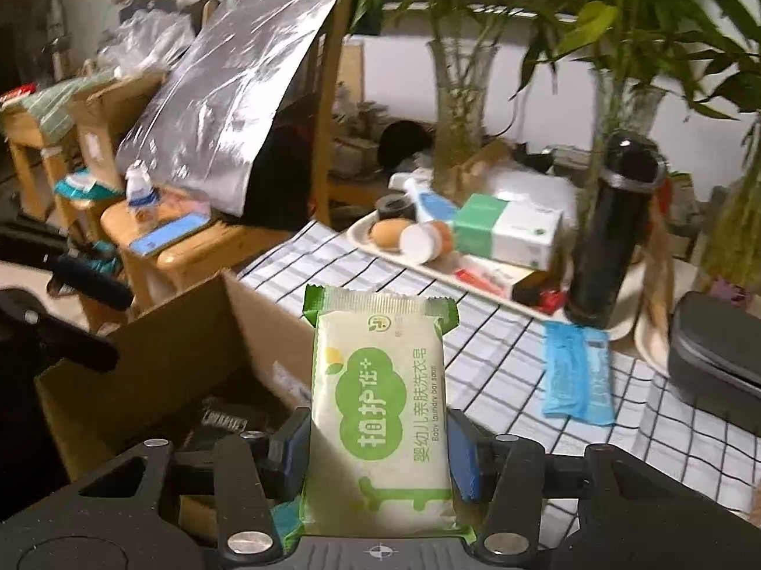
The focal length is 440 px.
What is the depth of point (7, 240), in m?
0.182
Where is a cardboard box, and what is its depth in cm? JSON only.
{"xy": [105, 112], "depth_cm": 81.5}
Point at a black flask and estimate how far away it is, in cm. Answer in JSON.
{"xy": [634, 172], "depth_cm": 37.4}
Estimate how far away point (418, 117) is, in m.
1.259
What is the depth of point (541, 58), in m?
0.578
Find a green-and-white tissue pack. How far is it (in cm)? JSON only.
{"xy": [378, 478], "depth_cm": 11.5}
